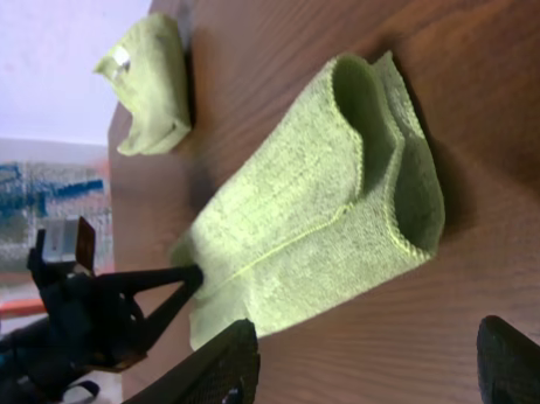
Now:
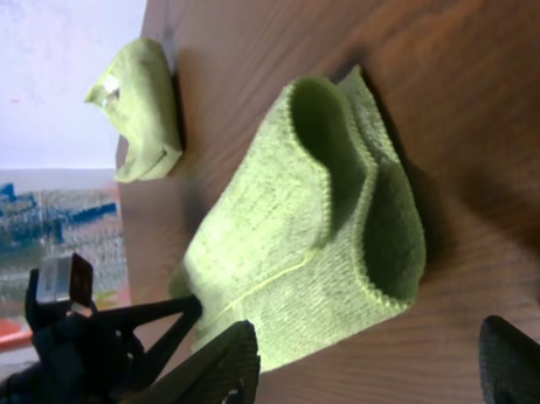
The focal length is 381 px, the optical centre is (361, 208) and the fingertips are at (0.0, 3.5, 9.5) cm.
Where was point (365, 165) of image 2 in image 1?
[393, 138]
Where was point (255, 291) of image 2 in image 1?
[270, 255]
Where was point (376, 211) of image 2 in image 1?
[402, 179]
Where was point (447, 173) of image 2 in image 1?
[467, 148]
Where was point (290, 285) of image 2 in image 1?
[314, 244]
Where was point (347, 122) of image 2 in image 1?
[380, 99]
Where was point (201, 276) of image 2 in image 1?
[209, 244]
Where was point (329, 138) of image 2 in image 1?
[359, 113]
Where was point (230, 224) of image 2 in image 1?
[252, 190]
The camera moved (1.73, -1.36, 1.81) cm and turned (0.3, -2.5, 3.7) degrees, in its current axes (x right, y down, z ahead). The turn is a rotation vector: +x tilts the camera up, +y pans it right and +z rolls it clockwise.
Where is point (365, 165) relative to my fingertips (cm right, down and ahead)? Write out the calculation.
Match in image 1: (393, 138)
Lens distortion: small
With the camera's turn undone = (393, 138) rotated by (-0.3, 2.5, -3.7) degrees = (405, 137)
Disparity in x = 405 - 365 = 40 px
Pixels from centre = 405 - 361 = 44 px
Depth = (focal length × move right - pixels from centre × move ahead) / disparity = (381 × 1.73 - 44 × 1.81) / 40 = (659.13 - 79.64) / 40 = 579.49 / 40 = 14.5 cm
Right of the camera = (x - centre x) × depth / focal length = (365 - 361) × 14.5 / 381 = 0.2 cm
Down from the camera = (y - centre y) × depth / focal length = (165 - 208) × 14.5 / 381 = -1.6 cm
From the fingertips = (right, down, depth) - fingertips = (0.2, -1.6, 14.5) - (0.0, 3.5, 9.5) = (0.2, -5.1, 5.0) cm
Would closing now pinch that exact spot? no
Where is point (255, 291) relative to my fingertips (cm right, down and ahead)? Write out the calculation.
Match in image 1: (270, 255)
Lens distortion: small
With the camera's turn undone = (270, 255) rotated by (-0.3, 2.5, -3.7) degrees = (291, 262)
Disparity in x = 291 - 255 = 36 px
Pixels from centre = 291 - 361 = -70 px
Depth = (focal length × move right - pixels from centre × move ahead) / disparity = (381 × 1.73 - (-70) × 1.81) / 36 = (659.13 - (-126.7)) / 36 = 785.83 / 36 = 21.8 cm
Right of the camera = (x - centre x) × depth / focal length = (255 - 361) × 21.8 / 381 = -6.1 cm
Down from the camera = (y - centre y) × depth / focal length = (291 - 208) × 21.8 / 381 = 4.7 cm
From the fingertips = (right, down, depth) - fingertips = (-6.1, 4.7, 21.8) - (0.0, 3.5, 9.5) = (-6.1, 1.2, 12.3) cm
Would closing now pinch that exact spot? no
